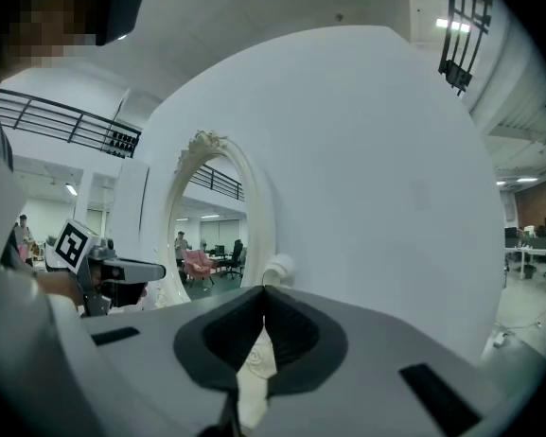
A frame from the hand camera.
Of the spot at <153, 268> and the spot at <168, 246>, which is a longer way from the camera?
The spot at <168, 246>
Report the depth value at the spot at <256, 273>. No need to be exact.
29 cm
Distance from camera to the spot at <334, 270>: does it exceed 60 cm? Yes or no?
No
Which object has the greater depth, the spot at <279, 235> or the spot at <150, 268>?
The spot at <279, 235>
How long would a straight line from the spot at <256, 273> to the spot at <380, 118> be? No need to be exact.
44 cm
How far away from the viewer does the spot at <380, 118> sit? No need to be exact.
24 cm
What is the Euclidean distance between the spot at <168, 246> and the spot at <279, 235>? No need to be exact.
52 cm
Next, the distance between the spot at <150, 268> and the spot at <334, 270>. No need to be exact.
33 cm
